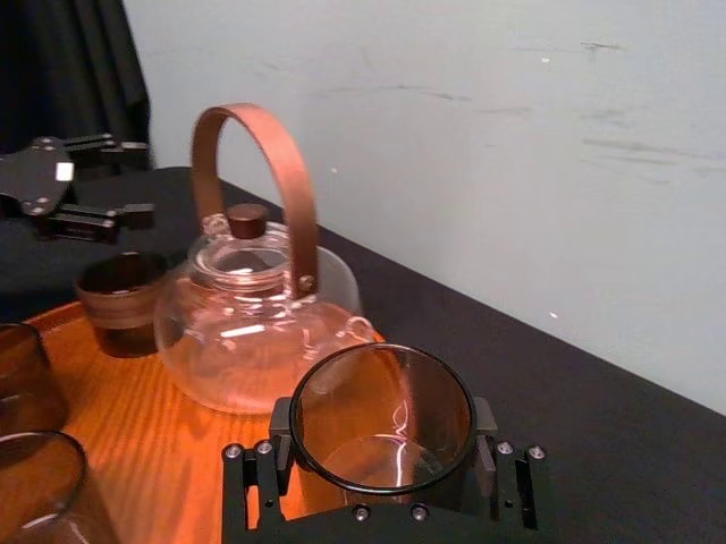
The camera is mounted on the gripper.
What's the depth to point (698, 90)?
about 27.3 cm

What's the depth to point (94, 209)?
about 31.6 cm

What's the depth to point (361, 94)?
about 47.5 cm

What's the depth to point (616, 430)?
about 29.8 cm

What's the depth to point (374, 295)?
about 44.7 cm

